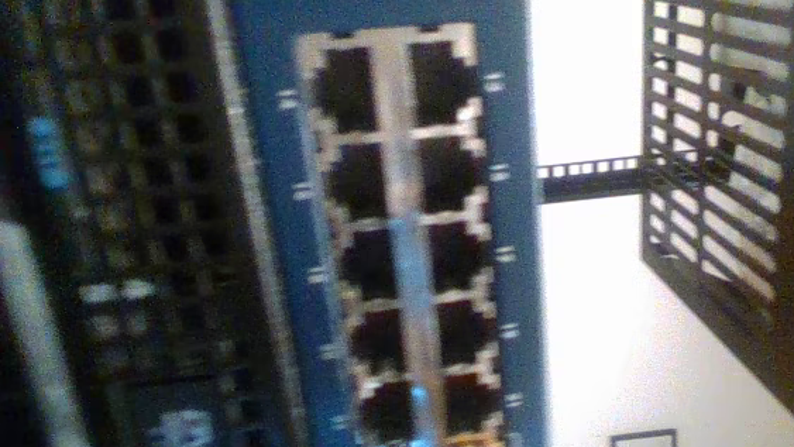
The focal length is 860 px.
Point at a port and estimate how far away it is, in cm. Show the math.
Location: (446, 81)
Opposite edges: (441, 42), (450, 123)
Apparent size = sqrt((450 - 441)**2 + (123 - 42)**2) = 81 px
Physical size ~ 1.2 cm
Distance from the camera = focal length * physical size / apparent size = 860 * 1.2 / 81 = 12.7 cm
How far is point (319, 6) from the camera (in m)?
0.125
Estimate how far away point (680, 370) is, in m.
4.411
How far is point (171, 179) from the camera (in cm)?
12.3
